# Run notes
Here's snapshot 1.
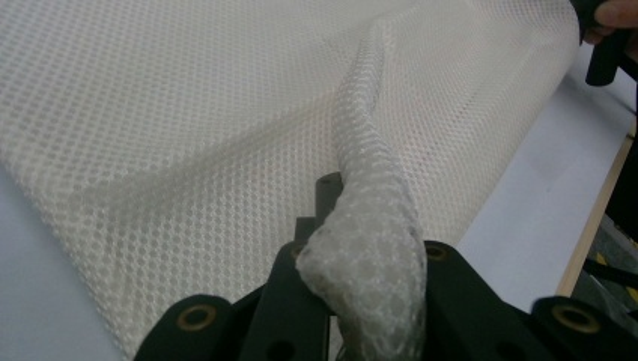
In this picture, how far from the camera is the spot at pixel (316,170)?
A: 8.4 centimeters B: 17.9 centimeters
B

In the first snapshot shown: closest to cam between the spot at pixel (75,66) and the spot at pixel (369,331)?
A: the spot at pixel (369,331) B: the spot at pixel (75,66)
A

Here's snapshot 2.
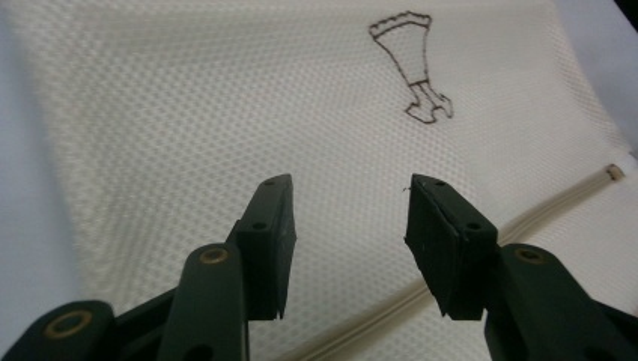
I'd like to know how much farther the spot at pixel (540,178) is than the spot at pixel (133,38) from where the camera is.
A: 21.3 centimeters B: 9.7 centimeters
B

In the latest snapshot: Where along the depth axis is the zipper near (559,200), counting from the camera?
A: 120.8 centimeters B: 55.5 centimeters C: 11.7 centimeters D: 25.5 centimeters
D

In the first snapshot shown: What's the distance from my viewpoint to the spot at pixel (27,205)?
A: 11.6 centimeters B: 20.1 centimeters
A

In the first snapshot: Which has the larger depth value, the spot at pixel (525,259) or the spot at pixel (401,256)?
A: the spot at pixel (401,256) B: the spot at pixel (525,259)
B

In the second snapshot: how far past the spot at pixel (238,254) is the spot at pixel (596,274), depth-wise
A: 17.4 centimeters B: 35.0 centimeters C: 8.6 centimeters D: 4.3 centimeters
A

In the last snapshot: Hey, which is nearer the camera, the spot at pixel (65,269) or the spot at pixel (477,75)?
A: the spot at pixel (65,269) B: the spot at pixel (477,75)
A

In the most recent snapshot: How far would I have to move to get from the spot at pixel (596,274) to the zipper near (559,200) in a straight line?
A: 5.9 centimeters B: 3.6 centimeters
A

